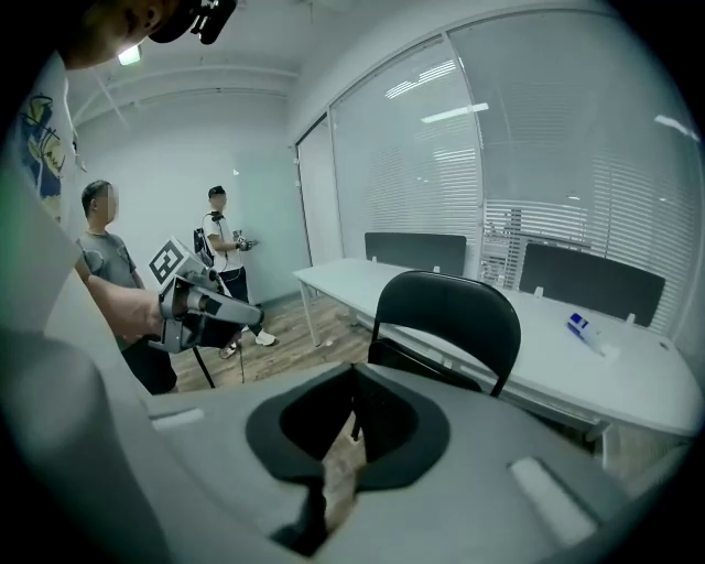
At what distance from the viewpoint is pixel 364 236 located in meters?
1.415

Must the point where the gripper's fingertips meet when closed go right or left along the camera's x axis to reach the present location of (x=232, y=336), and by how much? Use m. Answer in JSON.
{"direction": "left", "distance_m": 0.155}

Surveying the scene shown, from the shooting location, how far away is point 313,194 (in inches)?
75.67

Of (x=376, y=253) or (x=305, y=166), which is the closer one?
(x=376, y=253)

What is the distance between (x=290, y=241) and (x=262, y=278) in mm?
661

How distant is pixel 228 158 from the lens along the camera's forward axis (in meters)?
1.539

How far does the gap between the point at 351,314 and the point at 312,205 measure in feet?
4.841

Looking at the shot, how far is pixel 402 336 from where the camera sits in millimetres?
582

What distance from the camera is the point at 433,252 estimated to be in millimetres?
952

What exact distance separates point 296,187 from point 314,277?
1760 millimetres

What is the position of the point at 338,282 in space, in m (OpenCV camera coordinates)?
(-0.086, -0.006, 1.017)

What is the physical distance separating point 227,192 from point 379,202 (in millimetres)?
1947

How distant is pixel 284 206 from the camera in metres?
2.137

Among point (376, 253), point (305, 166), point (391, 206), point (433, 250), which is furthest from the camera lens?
point (305, 166)

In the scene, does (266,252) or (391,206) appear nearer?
(391,206)

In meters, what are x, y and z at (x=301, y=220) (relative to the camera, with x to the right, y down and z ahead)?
(-0.765, -0.936, 2.325)

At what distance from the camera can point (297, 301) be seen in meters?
2.548

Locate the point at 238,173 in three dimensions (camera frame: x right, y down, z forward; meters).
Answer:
(-1.490, -1.440, 1.675)

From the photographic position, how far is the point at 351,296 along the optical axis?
0.814 metres

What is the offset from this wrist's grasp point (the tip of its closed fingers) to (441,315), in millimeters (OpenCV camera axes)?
(257, 38, 326)

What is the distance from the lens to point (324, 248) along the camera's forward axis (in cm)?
203.1

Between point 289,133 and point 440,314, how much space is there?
2.968m

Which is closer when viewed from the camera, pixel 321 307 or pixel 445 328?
pixel 445 328

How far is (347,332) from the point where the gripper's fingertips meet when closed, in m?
1.694

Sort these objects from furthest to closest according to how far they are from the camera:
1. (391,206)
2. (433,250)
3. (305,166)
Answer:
(305,166)
(391,206)
(433,250)

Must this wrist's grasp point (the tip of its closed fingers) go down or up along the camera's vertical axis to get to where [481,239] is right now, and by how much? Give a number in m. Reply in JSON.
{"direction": "up", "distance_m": 0.286}

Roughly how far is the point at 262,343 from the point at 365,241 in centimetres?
145.2
